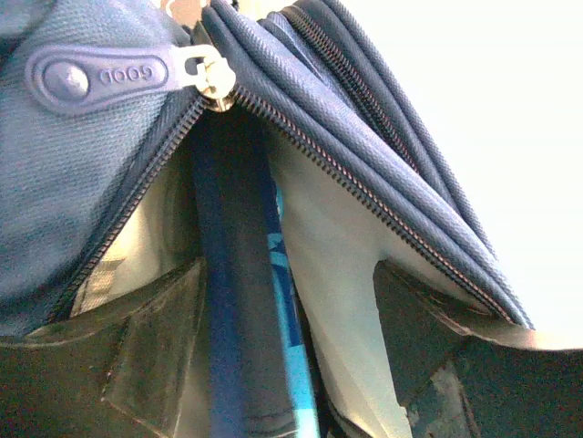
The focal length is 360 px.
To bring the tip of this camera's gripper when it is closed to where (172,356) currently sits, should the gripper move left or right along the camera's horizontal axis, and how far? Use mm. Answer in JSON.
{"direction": "left", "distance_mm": 36}

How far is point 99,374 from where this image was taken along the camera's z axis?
0.069 metres

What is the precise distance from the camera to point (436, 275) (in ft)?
0.372

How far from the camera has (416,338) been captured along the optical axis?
0.329ft

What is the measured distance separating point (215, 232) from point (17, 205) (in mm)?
60

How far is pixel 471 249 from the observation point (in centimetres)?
9.7

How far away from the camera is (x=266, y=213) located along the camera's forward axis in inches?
5.43

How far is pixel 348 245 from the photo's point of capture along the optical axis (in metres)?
0.143

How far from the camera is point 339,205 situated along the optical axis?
13.9 centimetres

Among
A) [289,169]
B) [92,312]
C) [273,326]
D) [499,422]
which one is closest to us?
[499,422]

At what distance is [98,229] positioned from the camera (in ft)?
0.340

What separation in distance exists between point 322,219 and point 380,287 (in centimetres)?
3.6

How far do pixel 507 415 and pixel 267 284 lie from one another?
83 millimetres

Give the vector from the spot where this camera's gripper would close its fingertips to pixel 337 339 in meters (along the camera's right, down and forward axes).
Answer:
(0.022, 0.034, 0.011)

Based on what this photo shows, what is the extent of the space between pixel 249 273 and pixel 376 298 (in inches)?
2.13

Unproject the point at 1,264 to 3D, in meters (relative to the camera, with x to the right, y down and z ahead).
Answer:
(-0.083, 0.012, 0.100)

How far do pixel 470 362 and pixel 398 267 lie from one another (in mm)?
60

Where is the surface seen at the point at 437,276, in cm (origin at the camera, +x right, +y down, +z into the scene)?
(4.6, 1.7, 11.3)

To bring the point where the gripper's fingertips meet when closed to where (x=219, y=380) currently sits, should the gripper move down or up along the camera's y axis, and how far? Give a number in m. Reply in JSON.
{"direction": "down", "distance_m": 0.035}

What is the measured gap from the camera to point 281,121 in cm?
10.4

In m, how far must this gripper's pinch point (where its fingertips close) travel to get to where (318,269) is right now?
0.015

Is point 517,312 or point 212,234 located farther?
point 212,234

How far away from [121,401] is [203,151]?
0.306ft

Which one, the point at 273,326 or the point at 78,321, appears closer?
the point at 78,321

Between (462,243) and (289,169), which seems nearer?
(462,243)

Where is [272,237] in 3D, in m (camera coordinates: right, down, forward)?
(-0.008, 0.006, 0.136)

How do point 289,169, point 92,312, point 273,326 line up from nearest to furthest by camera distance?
1. point 92,312
2. point 273,326
3. point 289,169
